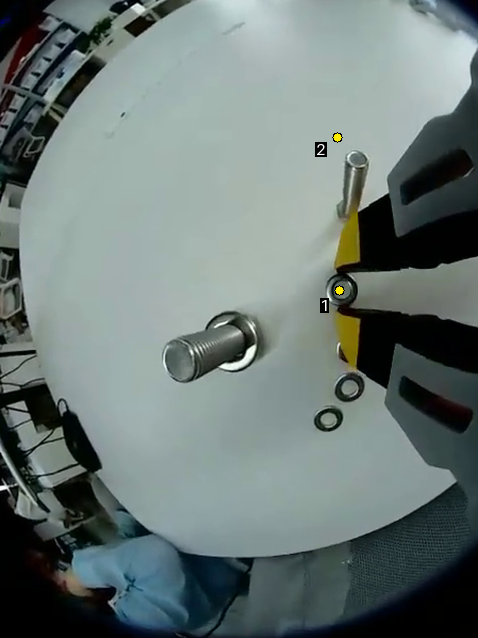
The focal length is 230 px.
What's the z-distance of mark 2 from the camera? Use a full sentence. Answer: The camera is separated from mark 2 by 106 mm.
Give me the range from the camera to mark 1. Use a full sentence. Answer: The distance between the lens and mark 1 is 121 mm.
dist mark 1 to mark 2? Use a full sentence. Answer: The straight-line distance between mark 1 and mark 2 is 109 mm.
